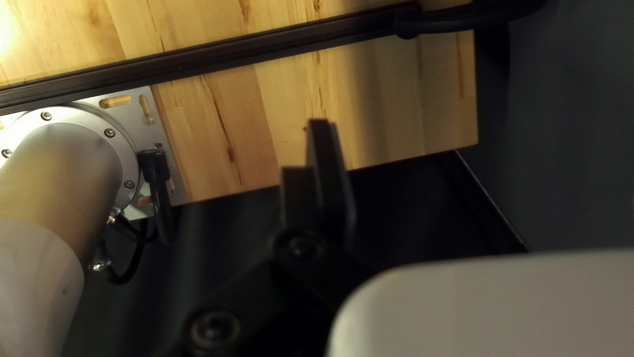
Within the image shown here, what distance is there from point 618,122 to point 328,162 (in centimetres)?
38.9

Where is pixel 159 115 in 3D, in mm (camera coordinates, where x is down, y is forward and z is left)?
(-57, 485, 142)

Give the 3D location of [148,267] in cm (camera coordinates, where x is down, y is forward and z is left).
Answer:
(12.2, 74.4, 23.3)

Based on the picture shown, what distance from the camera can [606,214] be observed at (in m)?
0.483

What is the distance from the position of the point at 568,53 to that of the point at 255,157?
28.4 centimetres

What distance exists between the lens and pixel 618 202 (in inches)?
18.18

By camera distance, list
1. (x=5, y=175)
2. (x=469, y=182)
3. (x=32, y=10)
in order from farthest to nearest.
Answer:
(x=469, y=182) > (x=32, y=10) > (x=5, y=175)

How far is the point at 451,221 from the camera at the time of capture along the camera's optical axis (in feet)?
2.525

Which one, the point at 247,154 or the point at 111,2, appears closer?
the point at 111,2

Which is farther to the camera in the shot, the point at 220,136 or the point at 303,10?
the point at 220,136

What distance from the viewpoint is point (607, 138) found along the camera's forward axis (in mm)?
455

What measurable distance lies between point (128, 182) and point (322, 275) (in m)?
0.447

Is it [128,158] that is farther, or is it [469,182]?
[469,182]

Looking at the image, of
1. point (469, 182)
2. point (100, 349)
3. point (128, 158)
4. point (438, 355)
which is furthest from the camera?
point (469, 182)

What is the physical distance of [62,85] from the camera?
45.6 cm

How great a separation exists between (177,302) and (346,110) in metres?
0.358

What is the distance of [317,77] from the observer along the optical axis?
1.591 feet

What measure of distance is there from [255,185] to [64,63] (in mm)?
207

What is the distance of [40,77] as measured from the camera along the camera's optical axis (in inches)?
17.85

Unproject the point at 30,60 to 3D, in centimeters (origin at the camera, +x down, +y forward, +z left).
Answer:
(-10.0, 44.5, 24.5)

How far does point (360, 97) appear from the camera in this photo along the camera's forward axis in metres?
0.500

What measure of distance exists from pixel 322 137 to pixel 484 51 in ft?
1.822

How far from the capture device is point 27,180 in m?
0.375
